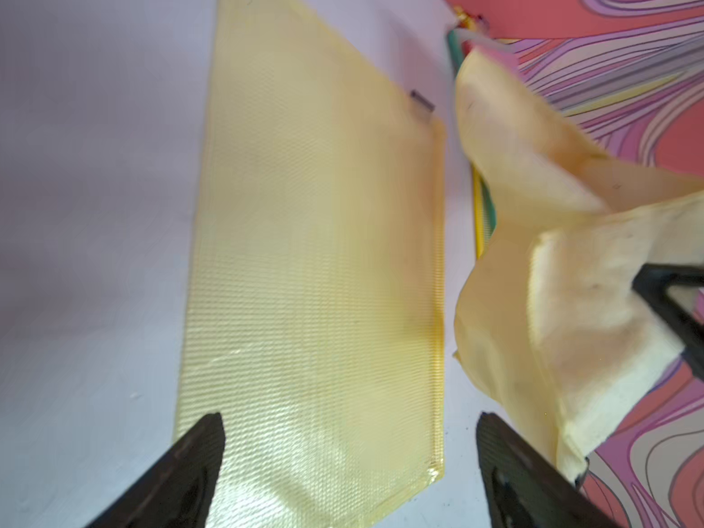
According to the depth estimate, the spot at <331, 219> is 21.0 centimeters from the camera.
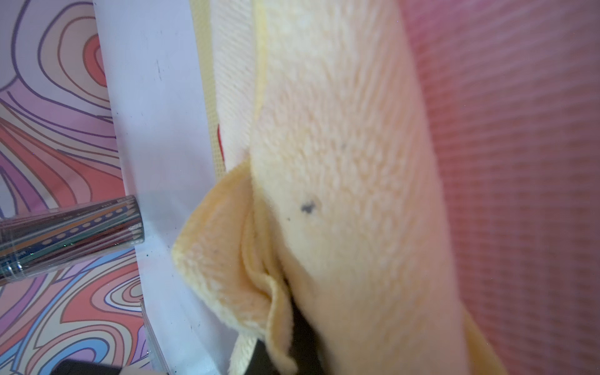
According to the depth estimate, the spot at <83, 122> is 37.3 centimeters from the camera.
